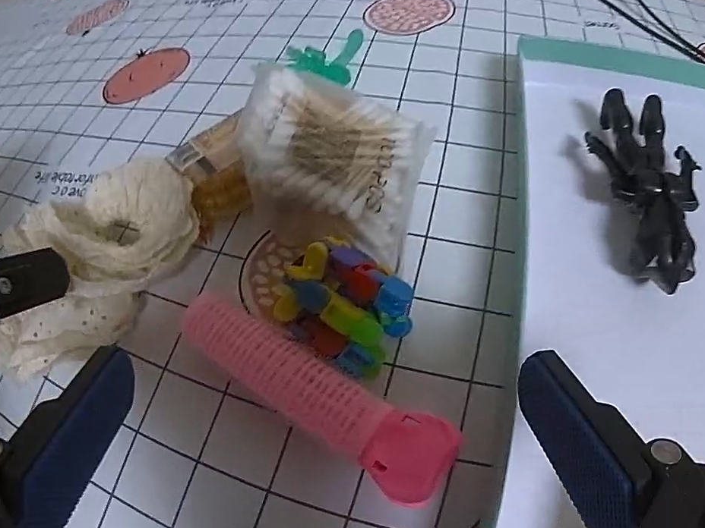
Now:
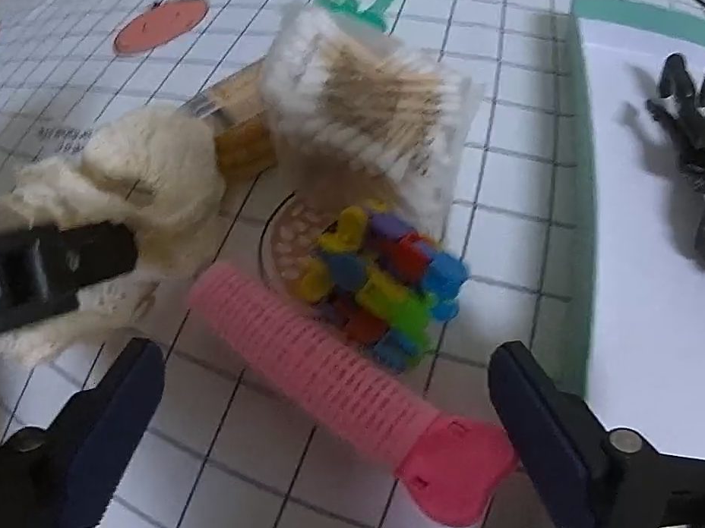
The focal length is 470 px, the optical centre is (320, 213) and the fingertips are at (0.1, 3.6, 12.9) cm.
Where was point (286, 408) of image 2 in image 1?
[267, 414]
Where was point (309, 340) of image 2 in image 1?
[283, 354]
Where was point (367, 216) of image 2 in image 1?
[327, 249]
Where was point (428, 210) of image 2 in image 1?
[384, 242]
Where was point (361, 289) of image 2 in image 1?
[324, 310]
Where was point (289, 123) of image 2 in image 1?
[262, 171]
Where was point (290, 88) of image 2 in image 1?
[263, 140]
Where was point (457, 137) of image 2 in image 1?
[409, 177]
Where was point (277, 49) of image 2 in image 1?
[252, 105]
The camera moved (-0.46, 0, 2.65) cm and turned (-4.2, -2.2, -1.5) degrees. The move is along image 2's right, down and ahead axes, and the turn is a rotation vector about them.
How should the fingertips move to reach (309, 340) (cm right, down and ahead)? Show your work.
Match in image 1: (283, 354)
Lens distortion: too large to triangulate
Depth ≈ 12.3 cm
Right of the camera = (x - centre x) * depth / focal length = (309 - 320) * 12.3 / 470 = -0.3 cm
Down from the camera = (y - centre y) * depth / focal length = (340 - 213) * 12.3 / 470 = 3.3 cm
Offset = (right, down, depth) - fingertips = (-0.3, 3.3, 12.3) - (0.1, 3.6, 12.9) = (-0.4, -0.3, -0.6) cm
Between the fingers? yes
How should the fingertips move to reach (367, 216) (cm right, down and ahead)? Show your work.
Match in image 1: (327, 249)
Lens distortion: small
Corrected for the turn = (327, 249) rotated by (4.2, 2.2, 1.5) degrees = (345, 215)
Parallax in x = 345 - 367 = -22 px
Pixels from centre = 345 - 320 = 25 px
Depth = (focal length * move right - pixels from centre * move ahead) / parallax = (470 * (-0.46) - 25 * 2.65) / (-22) = (-216.2 - 66.25) / (-22) = -282.45 / (-22) = 12.8 cm
Right of the camera = (x - centre x) * depth / focal length = (367 - 320) * 12.8 / 470 = 1.3 cm
Down from the camera = (y - centre y) * depth / focal length = (216 - 213) * 12.8 / 470 = 0.1 cm
Offset = (right, down, depth) - fingertips = (1.3, 0.1, 12.8) - (0.1, 3.6, 12.9) = (1.2, -3.5, -0.1) cm
Between the fingers? no
